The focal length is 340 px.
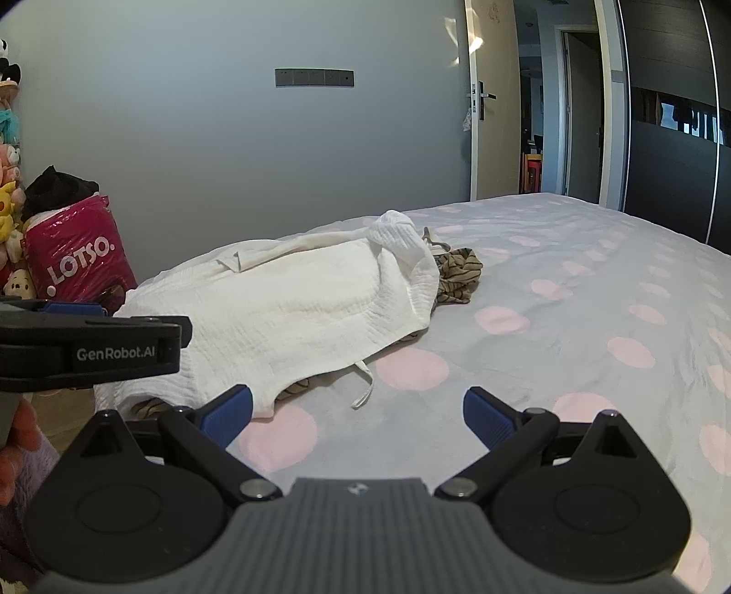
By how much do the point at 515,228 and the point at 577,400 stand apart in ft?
1.946

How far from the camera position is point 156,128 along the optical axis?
1064 millimetres

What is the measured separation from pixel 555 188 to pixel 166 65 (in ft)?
11.605

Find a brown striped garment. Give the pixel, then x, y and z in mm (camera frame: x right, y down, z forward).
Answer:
(457, 273), at (116, -49, 430)

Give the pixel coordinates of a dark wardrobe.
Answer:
(675,160)

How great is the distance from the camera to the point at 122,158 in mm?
1033

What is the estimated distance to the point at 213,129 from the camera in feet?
3.959

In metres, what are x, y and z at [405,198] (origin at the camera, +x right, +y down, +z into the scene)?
(0.217, -0.651, 1.879)

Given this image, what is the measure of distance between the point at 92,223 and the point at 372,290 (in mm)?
1080

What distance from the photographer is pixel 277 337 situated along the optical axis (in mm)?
327

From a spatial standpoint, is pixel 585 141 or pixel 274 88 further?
pixel 585 141

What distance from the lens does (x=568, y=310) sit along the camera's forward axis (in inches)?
15.67

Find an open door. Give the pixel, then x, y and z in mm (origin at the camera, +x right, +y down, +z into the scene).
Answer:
(497, 136), at (863, -1155, 1930)

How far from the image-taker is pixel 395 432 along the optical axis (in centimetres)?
25.1

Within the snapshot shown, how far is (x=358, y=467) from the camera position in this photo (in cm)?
22.3

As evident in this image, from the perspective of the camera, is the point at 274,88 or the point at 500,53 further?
the point at 500,53

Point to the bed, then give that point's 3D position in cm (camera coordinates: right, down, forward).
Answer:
(594, 320), at (29.7, 1.1, 37.6)

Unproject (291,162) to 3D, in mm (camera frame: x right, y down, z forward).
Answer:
(-351, -694, 1464)

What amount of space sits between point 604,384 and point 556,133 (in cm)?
353.1

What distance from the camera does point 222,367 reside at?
0.302 meters
